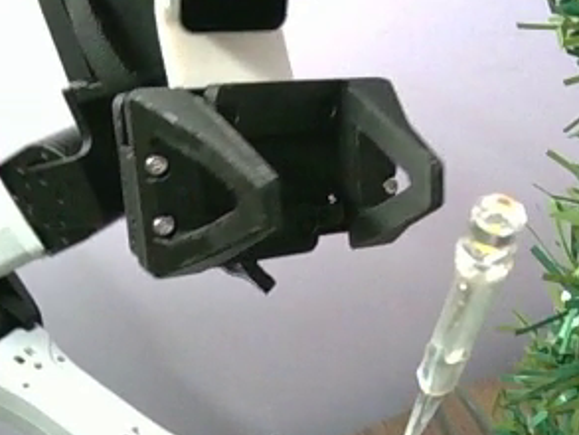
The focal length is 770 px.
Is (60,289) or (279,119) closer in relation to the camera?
(279,119)

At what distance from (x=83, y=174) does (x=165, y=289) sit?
438 millimetres

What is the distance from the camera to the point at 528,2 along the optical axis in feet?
2.669

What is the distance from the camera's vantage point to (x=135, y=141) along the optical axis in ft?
0.887

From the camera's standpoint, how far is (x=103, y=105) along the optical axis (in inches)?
15.12

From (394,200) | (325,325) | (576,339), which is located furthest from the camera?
(325,325)

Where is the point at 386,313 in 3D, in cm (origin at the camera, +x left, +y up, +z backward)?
(-11.1, -10.9, -86.6)

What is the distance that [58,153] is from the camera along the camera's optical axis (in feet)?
1.340

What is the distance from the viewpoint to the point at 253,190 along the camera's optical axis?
0.737 feet

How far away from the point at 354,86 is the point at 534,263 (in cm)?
64.8

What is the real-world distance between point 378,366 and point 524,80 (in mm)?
357

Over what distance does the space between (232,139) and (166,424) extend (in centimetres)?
67.3

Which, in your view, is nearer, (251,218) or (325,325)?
(251,218)

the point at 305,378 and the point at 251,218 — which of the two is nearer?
the point at 251,218

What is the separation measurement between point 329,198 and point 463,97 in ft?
1.785

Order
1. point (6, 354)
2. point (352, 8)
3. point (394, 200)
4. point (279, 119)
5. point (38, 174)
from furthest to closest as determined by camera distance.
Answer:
point (352, 8)
point (6, 354)
point (38, 174)
point (279, 119)
point (394, 200)

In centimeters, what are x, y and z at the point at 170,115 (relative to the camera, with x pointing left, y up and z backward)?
(3.8, 3.2, -25.7)

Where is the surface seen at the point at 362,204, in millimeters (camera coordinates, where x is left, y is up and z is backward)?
(-29, 5, -298)

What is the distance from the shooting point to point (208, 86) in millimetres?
298

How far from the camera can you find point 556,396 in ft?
0.582

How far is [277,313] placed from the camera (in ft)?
2.776

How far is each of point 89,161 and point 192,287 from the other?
17.43 inches

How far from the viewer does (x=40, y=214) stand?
43.4cm
